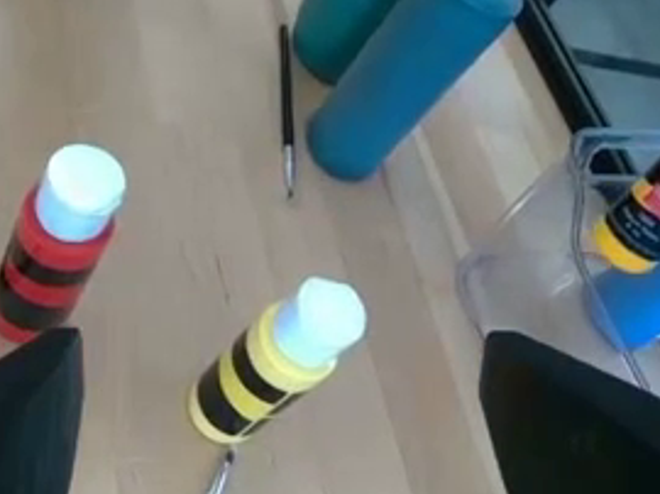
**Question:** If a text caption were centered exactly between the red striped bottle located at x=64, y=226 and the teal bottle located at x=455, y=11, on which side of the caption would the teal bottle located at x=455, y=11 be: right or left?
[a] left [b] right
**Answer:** [b] right

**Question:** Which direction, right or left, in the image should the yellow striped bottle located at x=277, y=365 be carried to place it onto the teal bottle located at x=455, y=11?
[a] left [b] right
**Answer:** [b] right

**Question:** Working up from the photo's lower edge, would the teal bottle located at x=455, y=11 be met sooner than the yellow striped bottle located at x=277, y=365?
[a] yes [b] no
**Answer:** [b] no

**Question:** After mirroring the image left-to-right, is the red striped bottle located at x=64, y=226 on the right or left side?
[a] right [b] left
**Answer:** [a] right

